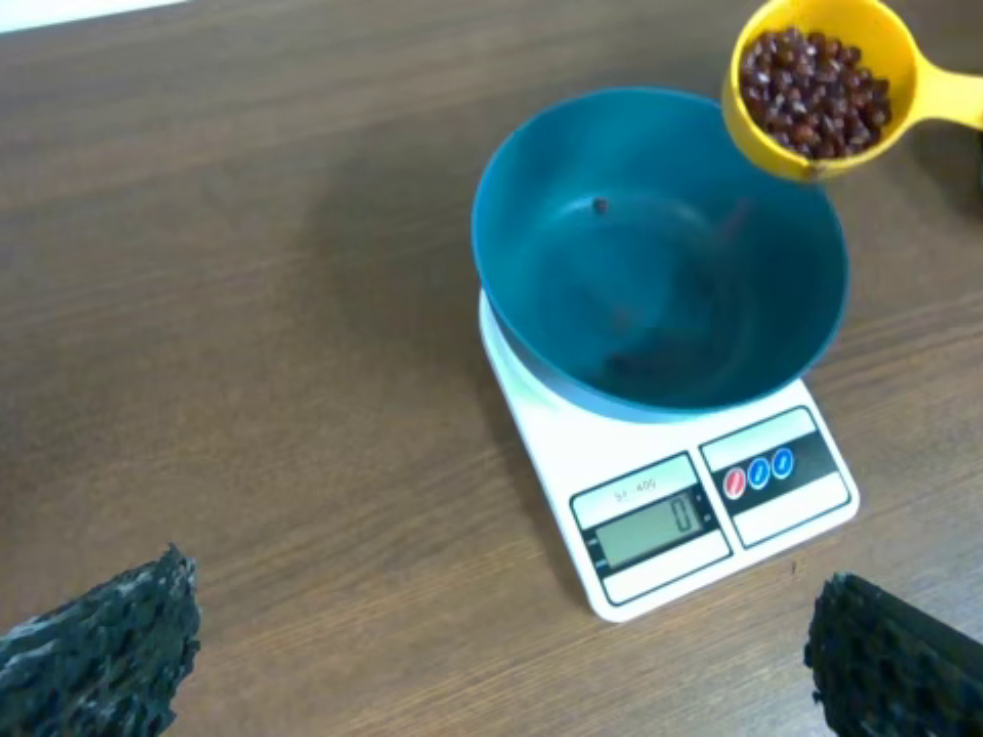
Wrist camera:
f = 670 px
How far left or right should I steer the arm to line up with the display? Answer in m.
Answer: 0.073m right
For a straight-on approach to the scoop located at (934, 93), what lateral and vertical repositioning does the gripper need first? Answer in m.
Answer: 0.145m right; 0.058m up
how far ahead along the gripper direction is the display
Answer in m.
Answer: ~0.190m
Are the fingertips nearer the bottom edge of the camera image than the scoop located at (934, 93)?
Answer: yes
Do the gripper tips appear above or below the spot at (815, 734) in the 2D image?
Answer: above
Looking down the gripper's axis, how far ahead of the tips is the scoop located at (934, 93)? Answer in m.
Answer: ~0.175m
